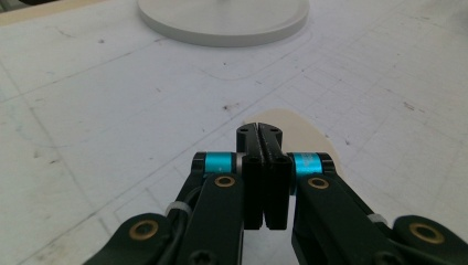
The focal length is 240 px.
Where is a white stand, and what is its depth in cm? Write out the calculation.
Pixel: (219, 23)
Opposite edges: (146, 23), (305, 23)
Size in the image = 305 - 146 = 159 px
True size ≈ 17.9 cm
Depth = focal length * true size / size in the image = 240 * 17.9 / 159 = 27.0 cm
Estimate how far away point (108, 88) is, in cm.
19.4
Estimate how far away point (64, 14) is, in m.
0.276
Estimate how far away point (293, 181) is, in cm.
7.8
